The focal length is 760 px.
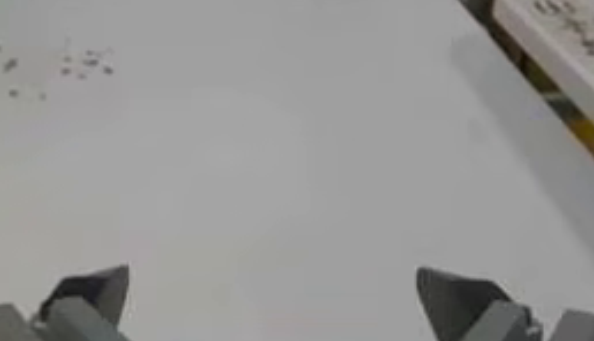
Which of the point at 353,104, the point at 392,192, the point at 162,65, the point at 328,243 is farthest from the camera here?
the point at 162,65

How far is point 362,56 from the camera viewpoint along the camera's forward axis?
506 millimetres

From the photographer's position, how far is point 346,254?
343 millimetres

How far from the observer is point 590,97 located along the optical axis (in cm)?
39.0

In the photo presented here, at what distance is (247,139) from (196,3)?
20.3 centimetres

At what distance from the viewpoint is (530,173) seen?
398mm

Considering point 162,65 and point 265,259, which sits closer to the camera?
point 265,259

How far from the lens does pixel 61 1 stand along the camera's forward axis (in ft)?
1.912

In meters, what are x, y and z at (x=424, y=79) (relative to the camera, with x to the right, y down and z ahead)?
(0.080, -0.058, 0.481)

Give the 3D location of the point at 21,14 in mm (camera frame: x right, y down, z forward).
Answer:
(-213, -120, 560)

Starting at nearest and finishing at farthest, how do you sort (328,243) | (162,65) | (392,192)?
1. (328,243)
2. (392,192)
3. (162,65)

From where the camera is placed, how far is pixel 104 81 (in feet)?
1.551

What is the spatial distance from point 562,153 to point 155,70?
9.89 inches

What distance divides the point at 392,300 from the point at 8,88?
0.283 metres

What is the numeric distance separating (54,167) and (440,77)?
245mm

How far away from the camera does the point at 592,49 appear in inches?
16.73

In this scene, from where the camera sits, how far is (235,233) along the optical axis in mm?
351

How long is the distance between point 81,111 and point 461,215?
226 mm

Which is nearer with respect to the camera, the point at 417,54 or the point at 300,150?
the point at 300,150

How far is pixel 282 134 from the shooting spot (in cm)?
42.3

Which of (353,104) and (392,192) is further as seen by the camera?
(353,104)

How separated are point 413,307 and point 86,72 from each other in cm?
27.4

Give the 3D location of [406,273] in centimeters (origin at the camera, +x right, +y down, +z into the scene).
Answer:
(4.6, 4.3, 33.4)
